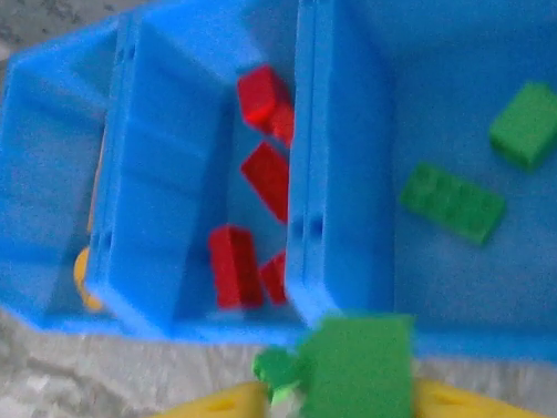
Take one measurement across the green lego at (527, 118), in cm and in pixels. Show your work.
True size: about 3.7 cm
Opposite edges: (510, 103), (556, 143)
Size in pixels = sqrt((556 - 510)^2 + (143 - 103)^2) = 61 px
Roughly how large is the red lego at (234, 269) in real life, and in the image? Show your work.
True size: about 6.4 cm
Opposite edges: (228, 226), (241, 307)
Size in pixels = sqrt((241 - 228)^2 + (307 - 226)^2) = 82 px
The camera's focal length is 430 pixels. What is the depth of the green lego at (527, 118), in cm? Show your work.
Depth = focal length * true size / size in pixels = 430 * 3.7 / 61 = 26.1 cm
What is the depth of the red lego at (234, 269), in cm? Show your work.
Depth = focal length * true size / size in pixels = 430 * 6.4 / 82 = 33.6 cm
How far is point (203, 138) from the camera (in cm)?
36.1
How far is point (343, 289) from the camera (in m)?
0.229
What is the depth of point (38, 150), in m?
0.385
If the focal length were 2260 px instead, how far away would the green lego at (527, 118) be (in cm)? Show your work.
Depth = focal length * true size / size in pixels = 2260 * 3.7 / 61 = 137.1 cm
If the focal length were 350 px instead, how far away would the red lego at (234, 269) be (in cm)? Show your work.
Depth = focal length * true size / size in pixels = 350 * 6.4 / 82 = 27.3 cm
